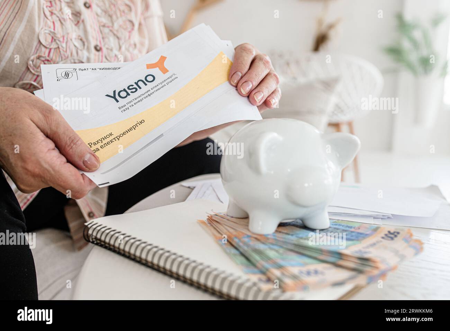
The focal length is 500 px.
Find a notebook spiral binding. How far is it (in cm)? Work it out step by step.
Location: (162, 266)
Opposite edges: (82, 231), (289, 298)
Apparent size = sqrt((289 - 82)**2 + (298 - 231)**2) = 218 px
Real size ~ 17.8 cm
Depth = focal length * real size / apparent size = 500 * 17.8 / 218 = 40.8 cm
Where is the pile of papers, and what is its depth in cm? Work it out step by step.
Location: (146, 100)
Opposite edges: (67, 121), (227, 80)
Apparent size = sqrt((227 - 67)**2 + (121 - 80)**2) = 165 px
Real size ~ 18.6 cm
Depth = focal length * real size / apparent size = 500 * 18.6 / 165 = 56.4 cm
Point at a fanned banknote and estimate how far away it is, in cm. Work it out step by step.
Location: (312, 251)
Opposite edges: (200, 224), (420, 251)
Apparent size = sqrt((420 - 200)**2 + (251 - 224)**2) = 222 px
Real size ~ 18.1 cm
Depth = focal length * real size / apparent size = 500 * 18.1 / 222 = 40.8 cm
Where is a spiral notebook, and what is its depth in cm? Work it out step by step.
Location: (187, 251)
Opposite edges: (90, 221), (347, 296)
Apparent size = sqrt((347 - 90)**2 + (296 - 221)**2) = 268 px
Real size ~ 23.3 cm
Depth = focal length * real size / apparent size = 500 * 23.3 / 268 = 43.5 cm
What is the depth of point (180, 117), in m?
0.565
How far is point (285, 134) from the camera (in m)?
0.461
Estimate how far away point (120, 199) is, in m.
0.826
